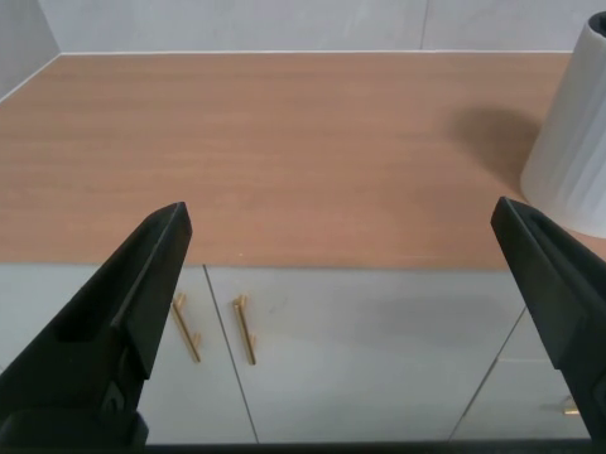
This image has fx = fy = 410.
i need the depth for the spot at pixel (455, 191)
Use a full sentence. Looking through the camera, the spot at pixel (455, 191) is about 51.7 cm away.
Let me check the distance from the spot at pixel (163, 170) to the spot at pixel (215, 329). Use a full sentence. The distance from the spot at pixel (163, 170) to the spot at pixel (215, 329) is 23.4 cm.
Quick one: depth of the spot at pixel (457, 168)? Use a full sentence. Seen from the camera, the spot at pixel (457, 168) lies at a depth of 55.3 cm.
